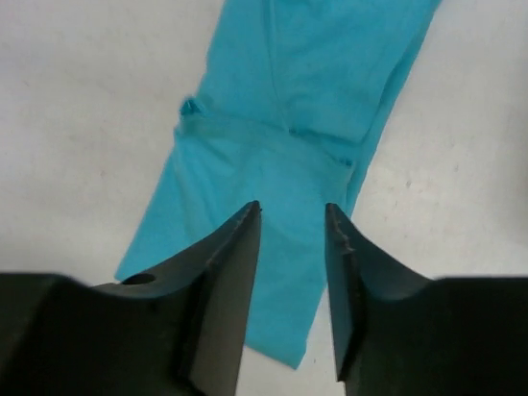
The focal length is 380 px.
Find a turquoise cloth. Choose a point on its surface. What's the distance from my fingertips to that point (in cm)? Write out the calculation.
Where the fingertips would meet: at (291, 213), depth: about 14.9 cm
Turquoise cloth: at (327, 13), depth: about 35.5 cm
Forward = object depth - fingertip depth = 35.5 - 14.9 = 20.6 cm
Right of the fingertips: about 2.6 cm
Down from the fingertips: about -16.5 cm
Total distance = sqrt(forward^2 + right^2 + down^2) = sqrt(20.6^2 + 2.6^2 + (-16.5)^2) = 26.5 cm
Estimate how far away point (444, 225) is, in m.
0.342
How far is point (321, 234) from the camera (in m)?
0.328
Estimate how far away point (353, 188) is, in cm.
34.4
